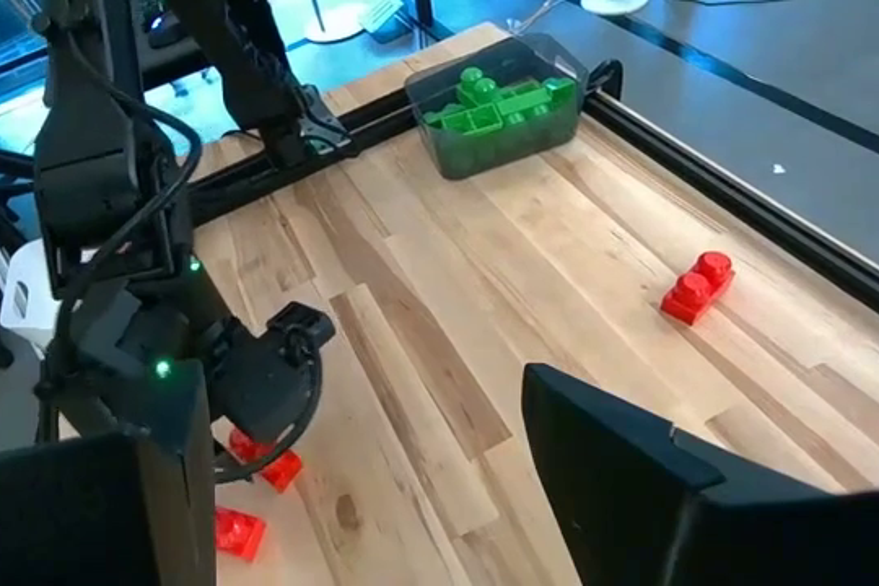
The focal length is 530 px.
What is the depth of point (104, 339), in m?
0.27
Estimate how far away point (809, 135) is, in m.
1.70
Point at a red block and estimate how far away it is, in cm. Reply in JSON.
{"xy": [700, 287], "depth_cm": 45.5}
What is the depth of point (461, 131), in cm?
62.7
